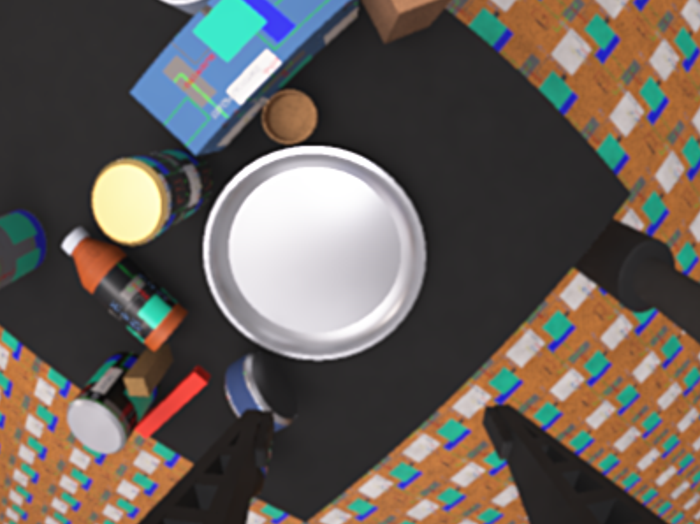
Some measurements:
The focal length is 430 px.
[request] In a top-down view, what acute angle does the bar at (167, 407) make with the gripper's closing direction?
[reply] About 43°
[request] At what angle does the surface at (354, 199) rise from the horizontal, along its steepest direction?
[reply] About 0°
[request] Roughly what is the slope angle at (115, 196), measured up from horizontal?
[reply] About 0°
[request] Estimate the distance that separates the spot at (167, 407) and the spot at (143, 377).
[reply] About 9.9 centimeters
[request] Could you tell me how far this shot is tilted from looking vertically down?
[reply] About 18°
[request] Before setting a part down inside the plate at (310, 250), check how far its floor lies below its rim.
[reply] About 1.8 centimeters
